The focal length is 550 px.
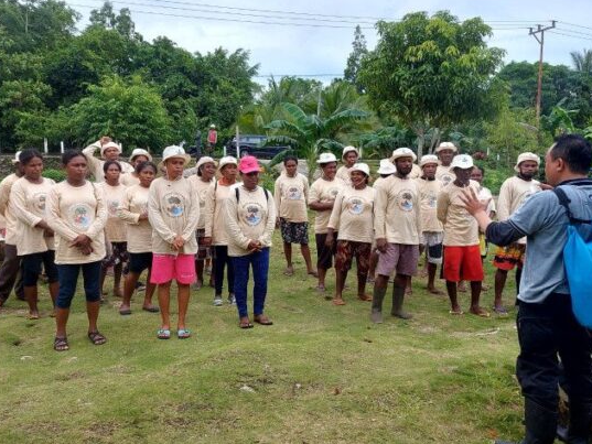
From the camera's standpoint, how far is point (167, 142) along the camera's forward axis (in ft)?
77.8

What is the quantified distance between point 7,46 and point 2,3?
262 inches

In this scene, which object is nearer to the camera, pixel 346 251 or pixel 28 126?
pixel 346 251

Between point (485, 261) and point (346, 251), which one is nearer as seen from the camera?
point (346, 251)

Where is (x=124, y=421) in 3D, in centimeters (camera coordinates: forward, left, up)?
(341, 107, -125)

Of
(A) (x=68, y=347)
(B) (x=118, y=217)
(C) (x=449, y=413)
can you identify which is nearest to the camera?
(C) (x=449, y=413)

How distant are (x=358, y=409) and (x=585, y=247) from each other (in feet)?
5.70

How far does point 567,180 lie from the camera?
123 inches

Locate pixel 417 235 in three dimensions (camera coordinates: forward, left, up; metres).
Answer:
(6.04, -1.32, -0.14)

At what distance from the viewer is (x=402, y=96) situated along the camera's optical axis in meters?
14.7

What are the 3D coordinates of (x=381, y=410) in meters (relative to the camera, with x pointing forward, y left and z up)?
(3.68, -0.57, -1.25)

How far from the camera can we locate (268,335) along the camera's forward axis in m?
5.25

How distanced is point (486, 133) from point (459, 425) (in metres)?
25.2

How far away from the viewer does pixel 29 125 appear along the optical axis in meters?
24.5

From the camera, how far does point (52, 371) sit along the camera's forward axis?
439 cm

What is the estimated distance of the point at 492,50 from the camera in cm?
1447

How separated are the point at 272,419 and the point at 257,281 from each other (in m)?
2.20

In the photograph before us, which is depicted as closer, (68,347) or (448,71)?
(68,347)

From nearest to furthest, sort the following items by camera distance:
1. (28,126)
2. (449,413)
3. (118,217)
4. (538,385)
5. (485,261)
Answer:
1. (538,385)
2. (449,413)
3. (118,217)
4. (485,261)
5. (28,126)

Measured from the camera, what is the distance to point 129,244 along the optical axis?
604 centimetres

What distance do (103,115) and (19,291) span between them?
53.6 ft

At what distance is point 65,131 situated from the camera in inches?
952

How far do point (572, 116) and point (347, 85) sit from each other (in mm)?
13704
